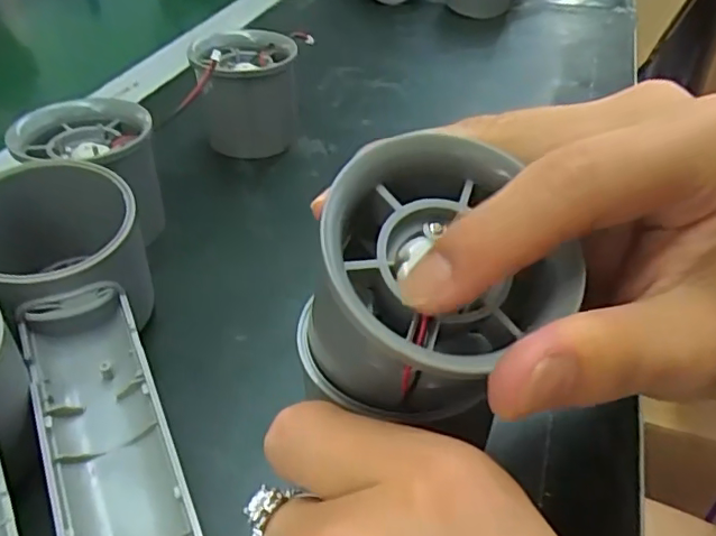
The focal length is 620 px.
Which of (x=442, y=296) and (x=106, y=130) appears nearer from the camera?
(x=442, y=296)

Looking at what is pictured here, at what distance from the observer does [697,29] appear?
439 mm

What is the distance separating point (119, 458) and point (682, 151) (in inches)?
6.55

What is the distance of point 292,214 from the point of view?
0.302 meters

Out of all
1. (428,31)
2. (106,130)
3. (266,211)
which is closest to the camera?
(106,130)

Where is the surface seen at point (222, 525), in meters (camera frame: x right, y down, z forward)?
(-0.039, 0.075, 0.181)

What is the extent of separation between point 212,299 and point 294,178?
97mm

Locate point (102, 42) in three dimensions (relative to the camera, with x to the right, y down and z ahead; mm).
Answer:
(-498, -441, 1218)

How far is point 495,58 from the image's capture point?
1.507 ft

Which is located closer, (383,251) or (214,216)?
(383,251)

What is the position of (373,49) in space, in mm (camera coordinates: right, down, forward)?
(11, -165, 473)

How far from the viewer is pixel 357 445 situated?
0.391 feet

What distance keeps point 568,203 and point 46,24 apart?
4.571 ft

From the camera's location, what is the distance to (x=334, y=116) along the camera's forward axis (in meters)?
0.389

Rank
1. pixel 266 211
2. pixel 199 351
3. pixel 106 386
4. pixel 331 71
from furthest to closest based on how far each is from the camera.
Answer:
pixel 331 71 > pixel 266 211 > pixel 199 351 > pixel 106 386

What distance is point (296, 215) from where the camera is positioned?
302 millimetres

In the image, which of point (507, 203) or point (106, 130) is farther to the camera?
point (106, 130)

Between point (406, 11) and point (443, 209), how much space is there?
475mm

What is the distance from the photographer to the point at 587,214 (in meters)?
0.118

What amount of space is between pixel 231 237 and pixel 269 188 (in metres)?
0.045

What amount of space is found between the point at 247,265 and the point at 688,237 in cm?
18.6

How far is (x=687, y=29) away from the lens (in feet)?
1.438

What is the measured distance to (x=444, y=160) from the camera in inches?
5.67
